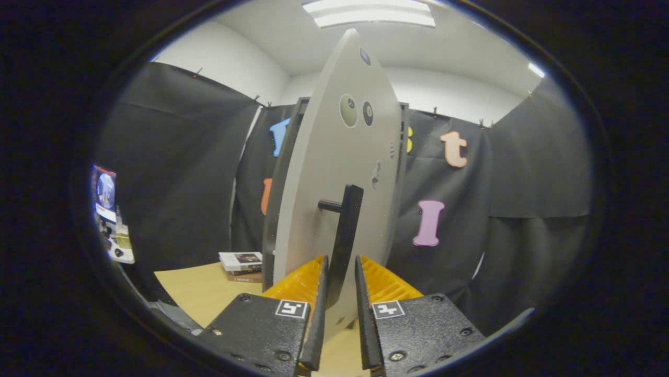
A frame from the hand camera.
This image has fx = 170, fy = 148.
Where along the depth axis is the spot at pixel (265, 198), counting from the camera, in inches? about 42in
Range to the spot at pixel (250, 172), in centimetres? about 109cm
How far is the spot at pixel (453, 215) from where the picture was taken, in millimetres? about 798mm
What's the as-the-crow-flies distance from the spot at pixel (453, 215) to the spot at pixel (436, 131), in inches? about 24in
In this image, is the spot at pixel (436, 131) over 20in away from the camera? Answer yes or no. yes
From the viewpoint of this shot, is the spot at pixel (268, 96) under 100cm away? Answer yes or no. no
